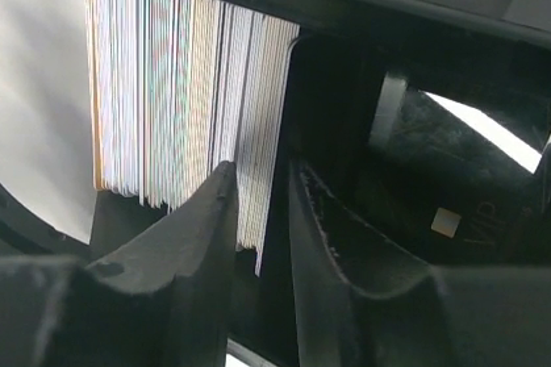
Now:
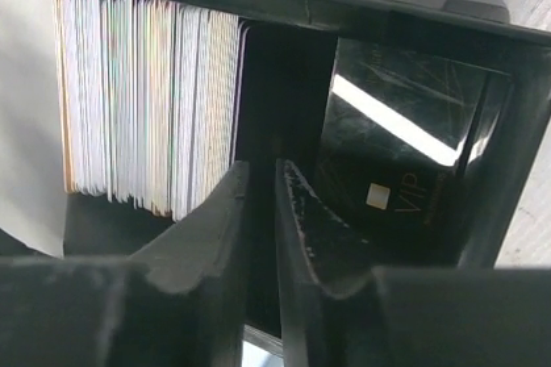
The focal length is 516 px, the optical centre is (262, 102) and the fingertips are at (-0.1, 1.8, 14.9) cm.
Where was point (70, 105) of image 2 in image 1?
[101, 98]
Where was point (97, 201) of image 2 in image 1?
[128, 203]
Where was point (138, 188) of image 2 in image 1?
[173, 196]
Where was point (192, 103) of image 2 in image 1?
[238, 112]
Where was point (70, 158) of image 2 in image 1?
[100, 153]
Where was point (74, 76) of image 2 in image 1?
[105, 69]
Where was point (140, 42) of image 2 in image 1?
[180, 39]
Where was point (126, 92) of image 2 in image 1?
[163, 92]
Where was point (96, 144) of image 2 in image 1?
[128, 143]
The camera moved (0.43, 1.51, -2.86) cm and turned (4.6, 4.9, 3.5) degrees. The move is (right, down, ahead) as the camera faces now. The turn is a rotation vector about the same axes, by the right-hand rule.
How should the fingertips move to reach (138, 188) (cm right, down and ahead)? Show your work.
Same point in image 1: (173, 196)
Lens distortion: small
Without the rotation = (173, 196) rotated by (-4.6, -4.9, -3.5) degrees = (132, 249)
Shift in y = 249 - 188 = 61 px
Pixels from centre = 249 - 102 = 147 px
Depth = (focal length × move down - pixels from centre × move ahead) / shift = (516 × 1.51 - 147 × (-2.86)) / 61 = (779.16 - (-420.42)) / 61 = 1199.58 / 61 = 19.7 cm
Right of the camera = (x - centre x) × depth / focal length = (138 - 262) × 19.7 / 516 = -4.7 cm
Down from the camera = (y - centre y) × depth / focal length = (188 - 102) × 19.7 / 516 = 3.3 cm
From the fingertips = (right, down, depth) - fingertips = (-4.7, 3.3, 19.7) - (-0.1, 1.8, 14.9) = (-4.6, 1.5, 4.8) cm
Is that point where the fingertips would close? no
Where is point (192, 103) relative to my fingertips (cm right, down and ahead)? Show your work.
Same point in image 1: (238, 112)
Lens distortion: small
Without the rotation = (238, 112) rotated by (-4.6, -4.9, -3.5) degrees = (195, 157)
Shift in y = 157 - 103 = 54 px
Pixels from centre = 157 - 102 = 55 px
Depth = (focal length × move down - pixels from centre × move ahead) / shift = (516 × 1.51 - 55 × (-2.86)) / 54 = (779.16 - (-157.3)) / 54 = 936.46 / 54 = 17.3 cm
Right of the camera = (x - centre x) × depth / focal length = (192 - 262) × 17.3 / 516 = -2.3 cm
Down from the camera = (y - centre y) × depth / focal length = (103 - 102) × 17.3 / 516 = 0.0 cm
From the fingertips = (right, down, depth) - fingertips = (-2.3, 0.0, 17.3) - (-0.1, 1.8, 14.9) = (-2.2, -1.8, 2.4) cm
Is that point where the fingertips would close? no
